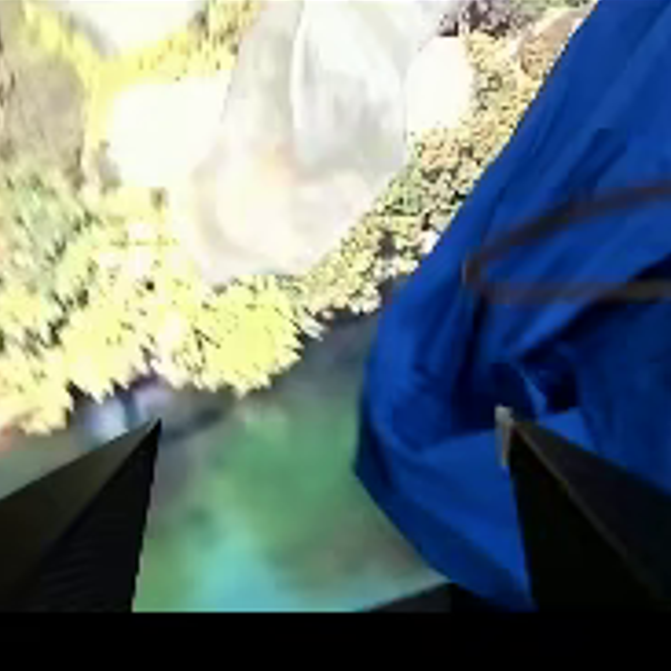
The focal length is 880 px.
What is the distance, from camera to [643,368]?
1.263 feet

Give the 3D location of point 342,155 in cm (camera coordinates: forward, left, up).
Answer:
(43.7, -0.4, 8.9)

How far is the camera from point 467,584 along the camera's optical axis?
38.8 cm

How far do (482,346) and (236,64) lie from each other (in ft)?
0.602

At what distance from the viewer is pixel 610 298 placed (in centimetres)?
40.6

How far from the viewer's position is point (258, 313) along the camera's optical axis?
0.416 m

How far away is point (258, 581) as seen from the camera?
1.307 feet

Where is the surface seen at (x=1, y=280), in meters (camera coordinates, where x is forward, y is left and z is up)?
(0.389, 0.149, 0.025)

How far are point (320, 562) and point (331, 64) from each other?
0.776 ft

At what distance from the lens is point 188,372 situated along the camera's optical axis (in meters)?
0.403

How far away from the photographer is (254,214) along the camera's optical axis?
0.424 metres

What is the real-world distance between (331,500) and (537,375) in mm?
110

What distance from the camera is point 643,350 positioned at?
1.278 feet

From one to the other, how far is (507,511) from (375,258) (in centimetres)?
14.0

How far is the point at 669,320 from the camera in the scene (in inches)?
15.49

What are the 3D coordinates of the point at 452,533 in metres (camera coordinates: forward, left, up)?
(0.372, -0.049, -0.083)

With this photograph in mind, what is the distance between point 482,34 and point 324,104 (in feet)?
0.350

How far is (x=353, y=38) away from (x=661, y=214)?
0.170m
